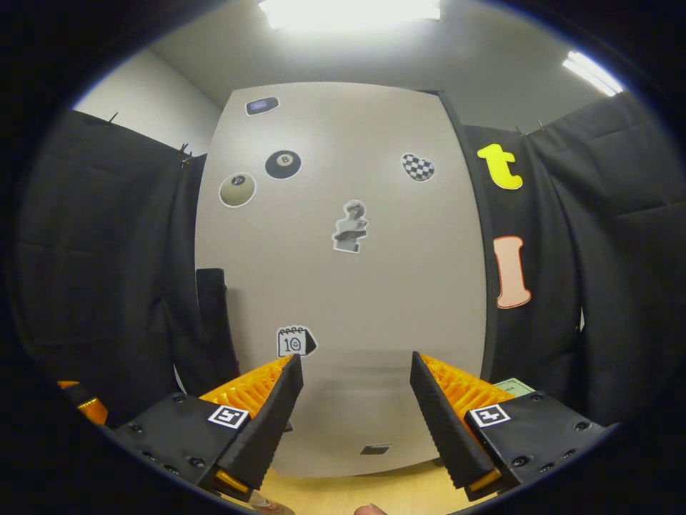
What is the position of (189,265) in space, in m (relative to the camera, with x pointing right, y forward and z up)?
(-0.619, 0.768, -0.030)

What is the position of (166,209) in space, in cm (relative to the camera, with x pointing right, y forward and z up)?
(-86.0, 84.0, 26.5)

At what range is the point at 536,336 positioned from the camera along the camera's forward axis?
1.909ft

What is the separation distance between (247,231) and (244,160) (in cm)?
9.8

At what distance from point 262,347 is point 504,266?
80.2cm

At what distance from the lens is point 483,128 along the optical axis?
761mm

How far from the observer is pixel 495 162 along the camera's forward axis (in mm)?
731

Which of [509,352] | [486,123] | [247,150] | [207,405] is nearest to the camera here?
[207,405]

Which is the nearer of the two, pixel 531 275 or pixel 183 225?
pixel 531 275

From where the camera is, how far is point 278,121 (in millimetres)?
229

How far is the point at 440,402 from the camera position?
0.08 m

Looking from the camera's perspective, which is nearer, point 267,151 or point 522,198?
point 267,151

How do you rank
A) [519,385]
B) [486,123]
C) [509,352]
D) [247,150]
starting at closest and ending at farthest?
[247,150] < [519,385] < [509,352] < [486,123]

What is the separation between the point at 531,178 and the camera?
0.68 m

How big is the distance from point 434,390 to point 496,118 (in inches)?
53.29

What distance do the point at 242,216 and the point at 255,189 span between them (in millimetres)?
35

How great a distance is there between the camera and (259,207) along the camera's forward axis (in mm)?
212

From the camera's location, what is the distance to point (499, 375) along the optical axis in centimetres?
59.8

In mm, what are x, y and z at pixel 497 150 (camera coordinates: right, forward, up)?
(679, 736, 551)

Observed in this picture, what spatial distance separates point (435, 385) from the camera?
0.10 metres

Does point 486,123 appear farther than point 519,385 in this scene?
Yes

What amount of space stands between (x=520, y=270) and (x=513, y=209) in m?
0.27

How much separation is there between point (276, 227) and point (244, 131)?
15.9 cm
